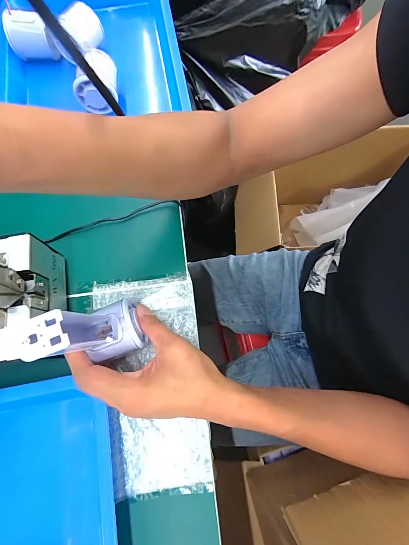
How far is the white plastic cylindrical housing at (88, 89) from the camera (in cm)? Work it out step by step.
Edge pixels: (95, 48), (95, 113)
Real span ≈ 9.1 cm
Apparent span = 113 − 48 = 65 px
Focal length ≈ 270 px
Distance from the camera = focal length × real span ÷ apparent span = 270 × 9.1 ÷ 65 = 37.8 cm
